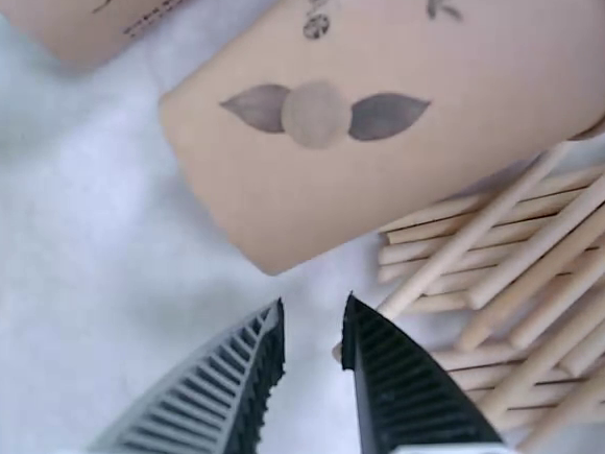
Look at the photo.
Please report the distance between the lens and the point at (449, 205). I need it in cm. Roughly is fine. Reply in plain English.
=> The depth at the point at (449, 205) is 14 cm.
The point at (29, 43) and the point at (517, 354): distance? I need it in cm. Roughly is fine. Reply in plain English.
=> The Euclidean distance from the point at (29, 43) to the point at (517, 354) measures 19 cm.
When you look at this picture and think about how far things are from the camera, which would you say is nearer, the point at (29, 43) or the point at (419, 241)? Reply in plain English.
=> Of the point at (29, 43) and the point at (419, 241), nearest the camera position is the point at (419, 241).
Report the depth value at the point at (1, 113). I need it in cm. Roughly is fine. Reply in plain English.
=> The distance from the camera to the point at (1, 113) comes out to 16 cm.
